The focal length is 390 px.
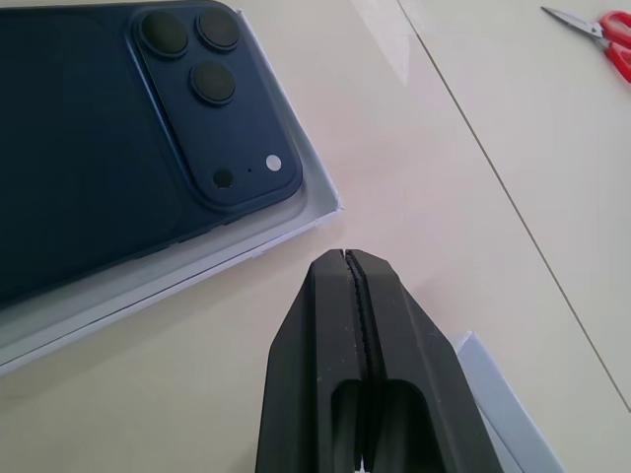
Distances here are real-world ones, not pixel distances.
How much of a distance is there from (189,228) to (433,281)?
0.417ft

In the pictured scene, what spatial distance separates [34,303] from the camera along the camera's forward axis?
114mm

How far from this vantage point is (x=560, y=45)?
336 mm

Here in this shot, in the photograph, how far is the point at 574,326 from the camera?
0.245m

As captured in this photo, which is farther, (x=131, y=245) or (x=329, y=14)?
(x=329, y=14)

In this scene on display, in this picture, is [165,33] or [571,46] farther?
[571,46]

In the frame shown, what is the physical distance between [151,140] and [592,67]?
401 millimetres

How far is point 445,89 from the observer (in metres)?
0.253

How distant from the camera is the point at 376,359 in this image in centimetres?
6.1

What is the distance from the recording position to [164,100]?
134 mm

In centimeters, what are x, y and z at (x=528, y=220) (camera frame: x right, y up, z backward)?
(14.4, 1.0, -25.5)

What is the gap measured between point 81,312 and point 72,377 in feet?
0.071

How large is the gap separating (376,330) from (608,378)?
0.266m

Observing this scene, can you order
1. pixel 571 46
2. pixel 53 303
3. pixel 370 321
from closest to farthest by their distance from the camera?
pixel 370 321
pixel 53 303
pixel 571 46

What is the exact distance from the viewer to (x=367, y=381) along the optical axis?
0.197ft

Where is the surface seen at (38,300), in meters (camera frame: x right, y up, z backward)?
(-0.081, -0.019, -0.114)

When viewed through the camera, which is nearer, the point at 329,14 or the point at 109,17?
the point at 109,17

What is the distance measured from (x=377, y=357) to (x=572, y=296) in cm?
25.1

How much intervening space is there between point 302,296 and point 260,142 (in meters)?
0.087

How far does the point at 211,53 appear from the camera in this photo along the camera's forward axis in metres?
0.148

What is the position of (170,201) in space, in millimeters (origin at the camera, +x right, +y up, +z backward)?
(-46, 11, -126)

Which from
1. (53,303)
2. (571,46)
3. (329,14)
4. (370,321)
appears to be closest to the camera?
(370,321)

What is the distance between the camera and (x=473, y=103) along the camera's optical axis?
0.859 feet
